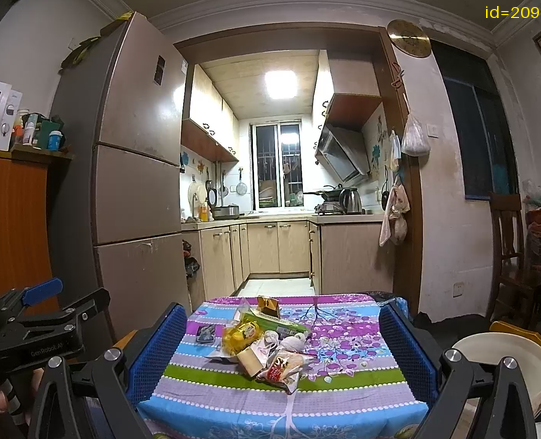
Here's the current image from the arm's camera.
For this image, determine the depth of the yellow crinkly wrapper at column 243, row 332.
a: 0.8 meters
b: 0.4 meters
b
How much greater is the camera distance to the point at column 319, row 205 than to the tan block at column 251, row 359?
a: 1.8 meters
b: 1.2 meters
a
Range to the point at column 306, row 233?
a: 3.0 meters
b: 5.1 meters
a
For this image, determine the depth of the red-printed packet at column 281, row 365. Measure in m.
0.3 meters
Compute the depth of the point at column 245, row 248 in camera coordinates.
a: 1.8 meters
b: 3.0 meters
b
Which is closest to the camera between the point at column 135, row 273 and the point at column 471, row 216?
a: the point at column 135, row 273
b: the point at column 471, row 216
a
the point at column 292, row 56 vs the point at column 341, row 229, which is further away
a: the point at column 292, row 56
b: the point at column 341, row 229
a
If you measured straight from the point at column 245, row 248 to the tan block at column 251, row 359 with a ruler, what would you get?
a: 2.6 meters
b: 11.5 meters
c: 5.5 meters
a
